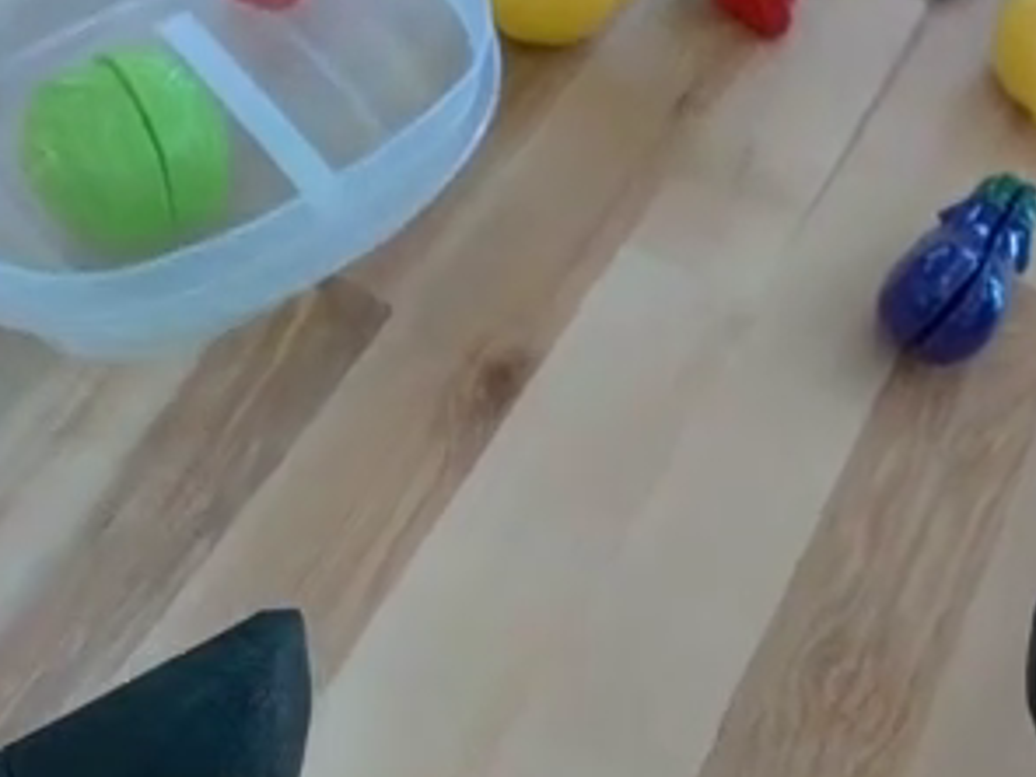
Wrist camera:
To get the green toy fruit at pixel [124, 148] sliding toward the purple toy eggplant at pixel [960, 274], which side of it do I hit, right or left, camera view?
left
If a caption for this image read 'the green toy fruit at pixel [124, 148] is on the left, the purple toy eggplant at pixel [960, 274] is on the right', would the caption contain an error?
no
